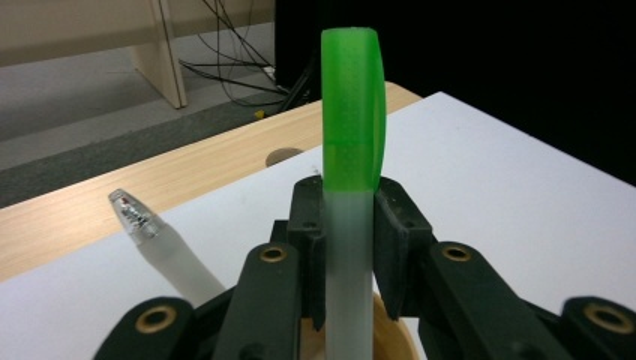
Operator: What's the range from the camera to pixel (x=38, y=201)?
A. 0.570 m B. 0.275 m C. 1.184 m D. 2.458 m
Robot: B. 0.275 m
Operator: In three-dimensional space, how far apart are pixel (x=80, y=179) and pixel (x=48, y=182)?
A. 0.100 m B. 0.377 m C. 0.242 m D. 0.155 m
Robot: A. 0.100 m
Operator: ok so pixel (x=534, y=254) and pixel (x=48, y=182), which one is further away from the camera in this shot
A. pixel (x=48, y=182) B. pixel (x=534, y=254)
Robot: A. pixel (x=48, y=182)
Operator: Is the camera closer to pixel (x=108, y=117) than to pixel (x=80, y=179)?
A. Yes B. No
Robot: B. No
